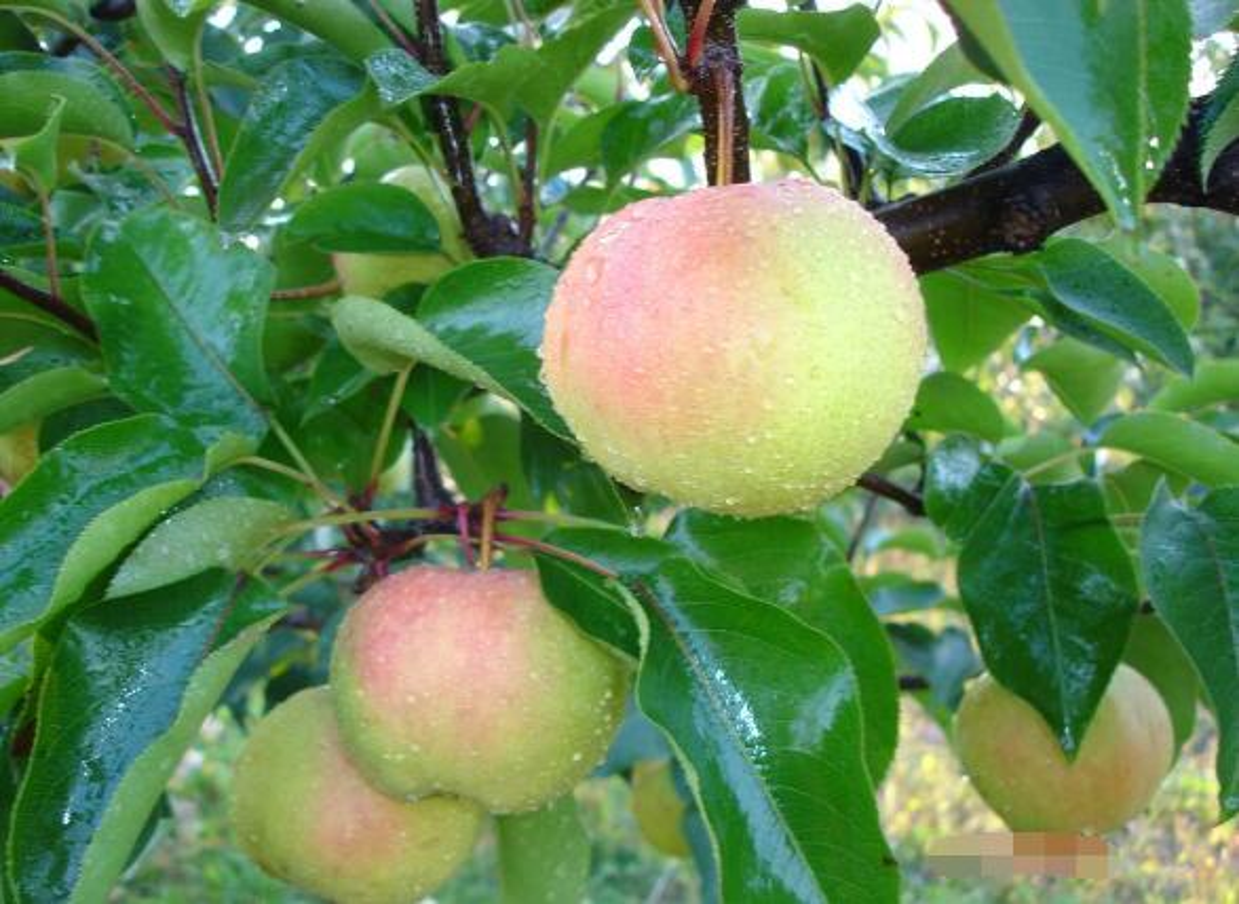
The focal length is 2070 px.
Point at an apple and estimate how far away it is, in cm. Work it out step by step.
Location: (737, 345)
Opposite edges: (543, 362), (923, 328)
Apparent size = sqrt((923 - 543)^2 + (362 - 328)^2) = 382 px
True size ≈ 7.5 cm
Depth = focal length * true size / apparent size = 2070 * 7.5 / 382 = 40.6 cm
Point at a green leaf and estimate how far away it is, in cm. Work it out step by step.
Location: (1050, 598)
Opposite edges: (1033, 486), (1073, 755)
Apparent size = sqrt((1073 - 1033)^2 + (755 - 486)^2) = 272 px
True size ≈ 7.3 cm
Depth = focal length * true size / apparent size = 2070 * 7.3 / 272 = 55.6 cm
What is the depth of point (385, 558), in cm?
55.4
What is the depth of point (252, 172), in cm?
50.5
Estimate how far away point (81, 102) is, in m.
0.554
